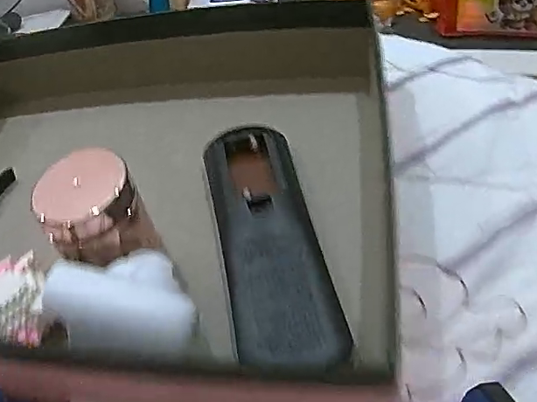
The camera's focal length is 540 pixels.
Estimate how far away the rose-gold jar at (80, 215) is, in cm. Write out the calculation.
Real size ≈ 4.2 cm
Edge pixels: (45, 232), (136, 190)
Apparent size = sqrt((136 - 45)^2 + (232 - 190)^2) = 100 px
Distance from the camera = focal length * real size / apparent size = 540 * 4.2 / 100 = 22.7 cm
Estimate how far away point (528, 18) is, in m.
0.845
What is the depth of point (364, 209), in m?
0.256
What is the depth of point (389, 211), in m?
0.189
